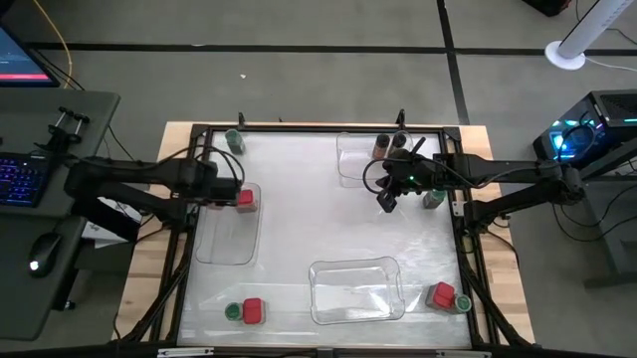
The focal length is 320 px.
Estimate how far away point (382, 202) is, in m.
0.777
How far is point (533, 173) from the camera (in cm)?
65.9
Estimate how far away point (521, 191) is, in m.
0.797
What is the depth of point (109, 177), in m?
0.671
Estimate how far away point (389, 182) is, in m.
0.829
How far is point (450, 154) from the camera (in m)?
0.707
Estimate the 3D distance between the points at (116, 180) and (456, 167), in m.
0.733
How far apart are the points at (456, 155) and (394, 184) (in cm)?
17.5
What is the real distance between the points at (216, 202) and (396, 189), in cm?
48.9
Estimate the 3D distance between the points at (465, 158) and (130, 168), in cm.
71.8
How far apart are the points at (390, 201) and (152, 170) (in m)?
0.550
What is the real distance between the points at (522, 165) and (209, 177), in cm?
68.7
